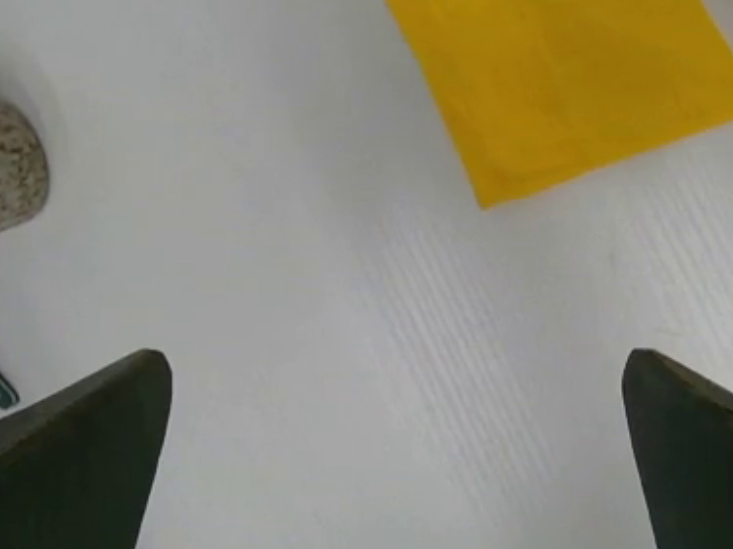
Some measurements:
The surface at 278,258 — depth? -> roughly 337 millimeters
Is the surface at 278,65 at a shallower depth than the surface at 245,464? Write 1 for yes and 0 for no. -> 1
If you measured from the camera, would the surface at 456,190 or the surface at 407,469 be closer? -> the surface at 456,190
How far off is the surface at 278,264 from whoever took this picture? -> roughly 338 millimeters
